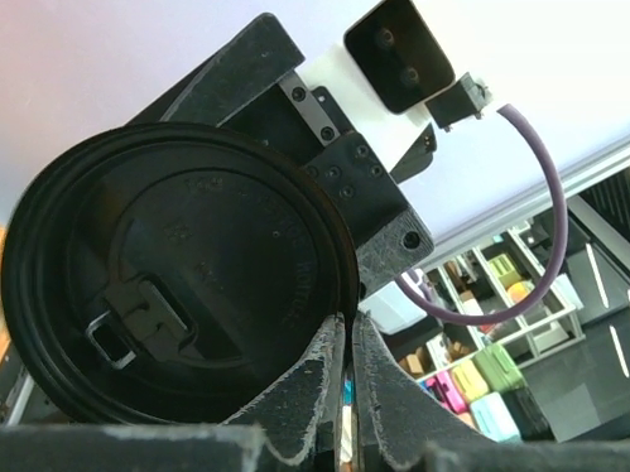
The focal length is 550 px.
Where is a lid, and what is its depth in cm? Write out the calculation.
Location: (181, 266)
Endpoints: (32, 373), (297, 167)
Span in pixels = √((297 − 32)² + (373 − 167)²) = 336 px
Physical span ≈ 9.5 cm
Depth = focal length × physical span / span in pixels = 550 × 9.5 / 336 = 15.6 cm
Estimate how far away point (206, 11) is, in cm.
64.0
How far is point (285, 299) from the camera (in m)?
0.164
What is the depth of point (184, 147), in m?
0.155
